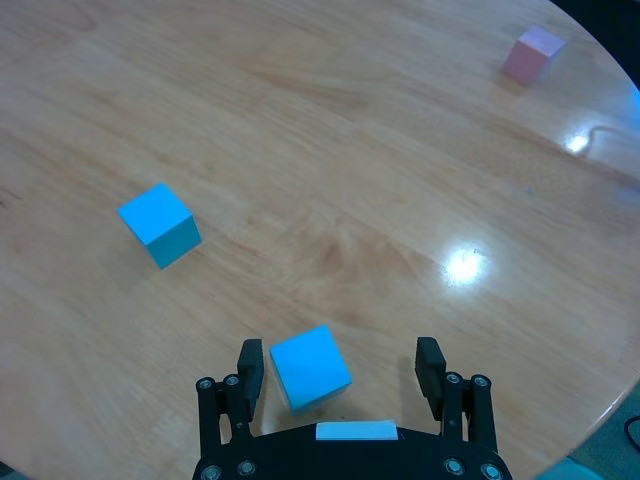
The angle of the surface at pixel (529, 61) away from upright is 2 degrees.
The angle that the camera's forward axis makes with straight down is 30 degrees.
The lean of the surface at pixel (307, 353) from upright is 89 degrees.
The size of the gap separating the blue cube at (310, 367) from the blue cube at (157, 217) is 0.084 meters.
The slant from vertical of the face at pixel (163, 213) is 89 degrees.
